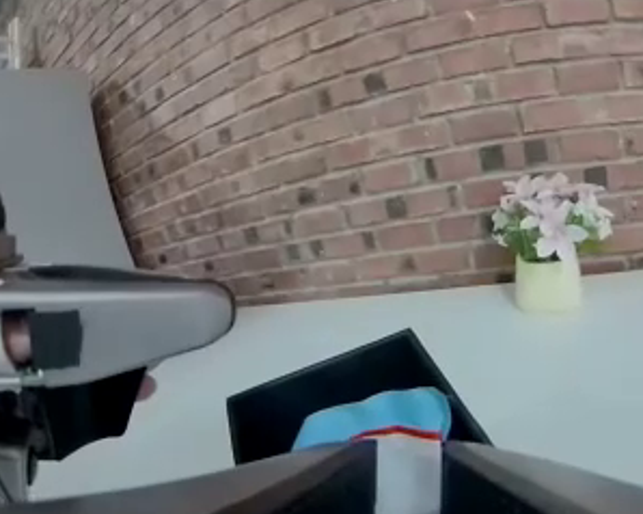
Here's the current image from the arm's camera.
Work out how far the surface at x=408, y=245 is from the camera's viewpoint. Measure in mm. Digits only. 614
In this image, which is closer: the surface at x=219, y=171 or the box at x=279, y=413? box at x=279, y=413
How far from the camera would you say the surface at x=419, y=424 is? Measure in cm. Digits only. 13
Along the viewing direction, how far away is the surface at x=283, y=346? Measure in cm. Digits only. 56
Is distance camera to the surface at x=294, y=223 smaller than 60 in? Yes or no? Yes
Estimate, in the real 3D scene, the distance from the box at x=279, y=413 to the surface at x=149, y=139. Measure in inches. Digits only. 35
